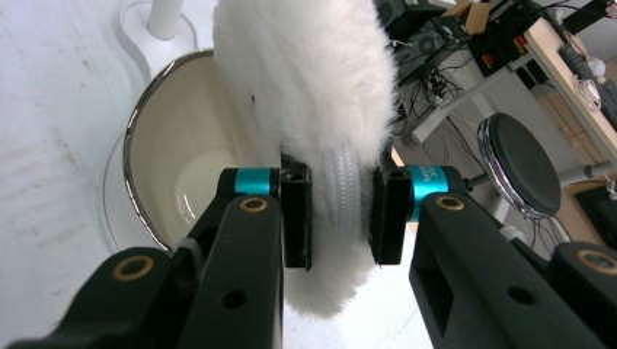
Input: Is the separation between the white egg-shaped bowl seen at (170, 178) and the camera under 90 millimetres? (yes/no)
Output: no
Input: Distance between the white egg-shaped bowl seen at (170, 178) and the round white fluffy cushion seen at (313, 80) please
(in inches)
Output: 5.5 inches or so.
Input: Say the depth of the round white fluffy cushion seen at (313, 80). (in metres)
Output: 0.097 metres from the camera.
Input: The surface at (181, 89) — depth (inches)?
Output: Estimated at 6.8 inches.
